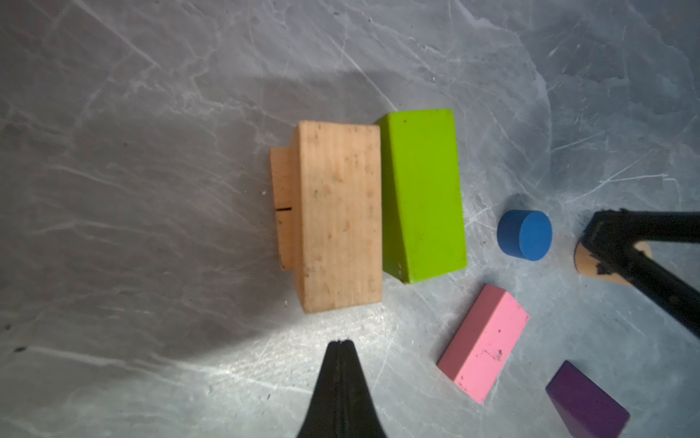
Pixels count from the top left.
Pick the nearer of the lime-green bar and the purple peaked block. It's the lime-green bar.
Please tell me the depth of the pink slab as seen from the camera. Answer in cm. 14.5 cm, roughly.
